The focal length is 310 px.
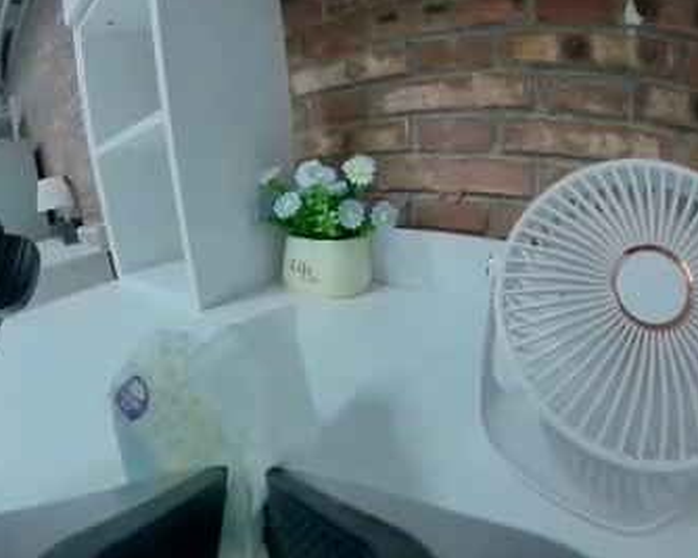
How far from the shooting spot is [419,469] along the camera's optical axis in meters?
0.187

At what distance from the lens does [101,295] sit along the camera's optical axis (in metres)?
0.441

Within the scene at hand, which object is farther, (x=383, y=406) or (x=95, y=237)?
(x=95, y=237)

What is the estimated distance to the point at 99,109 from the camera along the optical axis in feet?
1.368

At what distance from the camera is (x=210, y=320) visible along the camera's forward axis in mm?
364

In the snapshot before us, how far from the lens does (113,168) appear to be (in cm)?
45.7

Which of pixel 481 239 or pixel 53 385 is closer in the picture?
pixel 53 385

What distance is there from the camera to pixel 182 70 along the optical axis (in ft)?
1.005

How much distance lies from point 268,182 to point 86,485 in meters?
0.379

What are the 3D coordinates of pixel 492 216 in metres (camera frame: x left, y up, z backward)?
(-0.210, 0.092, -0.470)

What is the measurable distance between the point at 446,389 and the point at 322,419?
110mm

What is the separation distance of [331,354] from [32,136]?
9.773ft

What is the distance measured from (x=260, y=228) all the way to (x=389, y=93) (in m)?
0.297

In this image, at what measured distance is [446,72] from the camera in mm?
436

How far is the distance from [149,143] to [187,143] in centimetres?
16.8

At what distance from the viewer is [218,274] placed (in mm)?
401

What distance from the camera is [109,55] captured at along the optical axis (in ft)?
1.345

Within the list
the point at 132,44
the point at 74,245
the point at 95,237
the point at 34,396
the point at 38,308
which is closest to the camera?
the point at 34,396

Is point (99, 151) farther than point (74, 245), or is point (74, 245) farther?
point (74, 245)

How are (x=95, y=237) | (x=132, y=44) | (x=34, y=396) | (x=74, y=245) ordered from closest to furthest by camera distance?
(x=34, y=396)
(x=132, y=44)
(x=95, y=237)
(x=74, y=245)

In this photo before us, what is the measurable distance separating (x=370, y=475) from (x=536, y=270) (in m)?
0.150

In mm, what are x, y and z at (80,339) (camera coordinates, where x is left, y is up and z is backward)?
(343, -74, -304)

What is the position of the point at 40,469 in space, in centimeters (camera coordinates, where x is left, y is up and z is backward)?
(21.9, -14.1, -13.2)
